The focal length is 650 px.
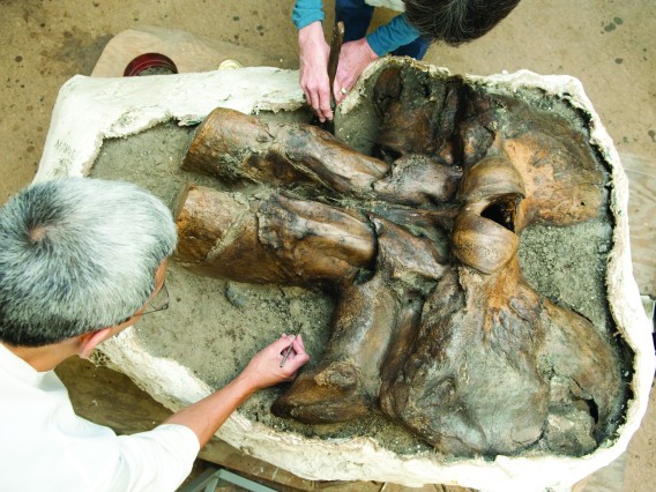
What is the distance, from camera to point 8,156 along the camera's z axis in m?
3.82

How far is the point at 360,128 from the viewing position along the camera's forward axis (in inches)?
106

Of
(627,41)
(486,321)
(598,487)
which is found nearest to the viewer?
(486,321)

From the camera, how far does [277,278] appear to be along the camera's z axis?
2385mm

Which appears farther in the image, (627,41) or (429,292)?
(627,41)

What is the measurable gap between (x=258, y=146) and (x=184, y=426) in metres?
0.99

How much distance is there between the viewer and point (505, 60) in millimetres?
4070

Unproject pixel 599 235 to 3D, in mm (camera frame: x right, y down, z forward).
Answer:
(995, -40, 2399)

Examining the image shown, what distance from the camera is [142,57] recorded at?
10.7ft

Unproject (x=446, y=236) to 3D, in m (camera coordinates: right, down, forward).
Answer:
(0.40, -0.03, 2.22)

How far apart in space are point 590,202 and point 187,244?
4.72ft

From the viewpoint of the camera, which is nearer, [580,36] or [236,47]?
[236,47]

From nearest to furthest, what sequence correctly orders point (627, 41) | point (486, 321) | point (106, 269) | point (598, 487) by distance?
point (106, 269) → point (486, 321) → point (598, 487) → point (627, 41)

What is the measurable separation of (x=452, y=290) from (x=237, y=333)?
33.7 inches

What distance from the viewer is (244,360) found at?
2.43 meters

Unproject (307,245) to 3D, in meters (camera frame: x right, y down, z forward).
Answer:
(-0.07, 0.00, 2.22)

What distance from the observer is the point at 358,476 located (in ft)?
8.12

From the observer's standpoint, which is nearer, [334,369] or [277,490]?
[334,369]

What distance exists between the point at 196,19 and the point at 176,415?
9.21 feet

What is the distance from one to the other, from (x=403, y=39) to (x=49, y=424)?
2.08 metres

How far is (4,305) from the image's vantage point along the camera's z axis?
4.89 feet

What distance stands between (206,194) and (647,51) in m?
3.24

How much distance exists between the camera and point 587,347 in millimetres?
2177
